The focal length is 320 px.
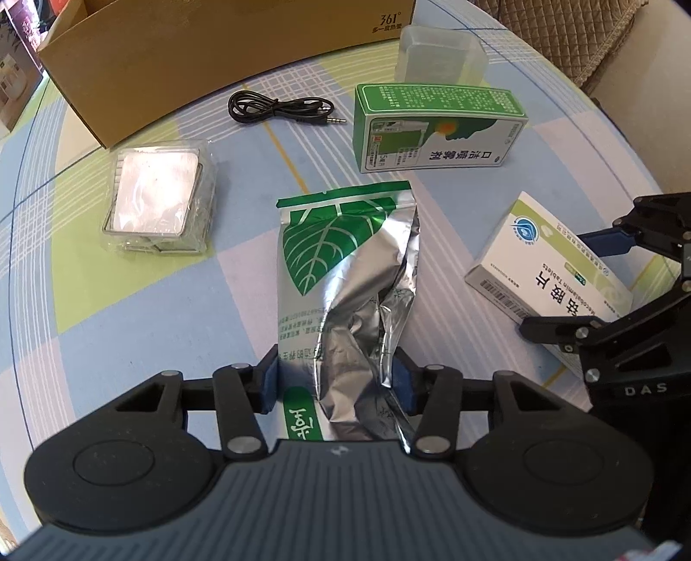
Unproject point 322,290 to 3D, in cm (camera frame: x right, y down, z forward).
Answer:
(-0.7, 0.6, 13.1)

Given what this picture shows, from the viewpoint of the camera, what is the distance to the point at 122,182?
0.556 ft

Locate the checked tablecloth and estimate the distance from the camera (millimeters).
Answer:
(143, 302), 183 millimeters

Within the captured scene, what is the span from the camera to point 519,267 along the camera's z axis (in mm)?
167

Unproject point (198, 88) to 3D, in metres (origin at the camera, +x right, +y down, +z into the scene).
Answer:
(-0.125, -0.166, 0.231)

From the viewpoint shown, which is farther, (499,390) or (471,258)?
(471,258)

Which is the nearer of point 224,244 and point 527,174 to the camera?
point 224,244

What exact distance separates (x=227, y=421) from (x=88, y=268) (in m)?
0.208

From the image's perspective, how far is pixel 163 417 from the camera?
6.5 centimetres

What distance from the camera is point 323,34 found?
0.241 meters

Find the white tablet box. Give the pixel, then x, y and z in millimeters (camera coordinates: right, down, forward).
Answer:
(549, 276), at (126, 1, 164)

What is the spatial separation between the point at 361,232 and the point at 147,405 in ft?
0.362

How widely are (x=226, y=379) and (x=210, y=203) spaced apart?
0.479 ft

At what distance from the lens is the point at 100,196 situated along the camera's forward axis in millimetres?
211

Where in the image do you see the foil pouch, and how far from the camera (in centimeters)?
(346, 276), 13.2 centimeters

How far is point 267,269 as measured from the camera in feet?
0.631

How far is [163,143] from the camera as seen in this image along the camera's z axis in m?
0.178

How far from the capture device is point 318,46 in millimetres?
254

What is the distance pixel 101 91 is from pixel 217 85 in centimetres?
10.8

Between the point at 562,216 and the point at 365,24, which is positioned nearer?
the point at 562,216
